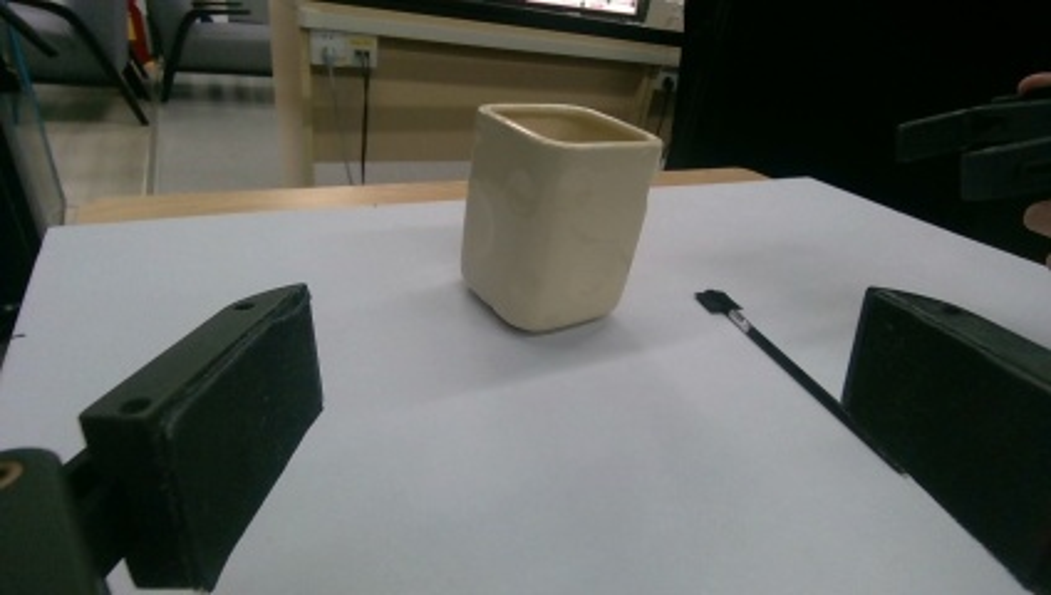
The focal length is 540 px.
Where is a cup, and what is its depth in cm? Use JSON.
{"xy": [563, 164], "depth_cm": 24.5}
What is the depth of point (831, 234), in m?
0.531
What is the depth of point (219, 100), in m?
3.305
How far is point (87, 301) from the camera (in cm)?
27.5
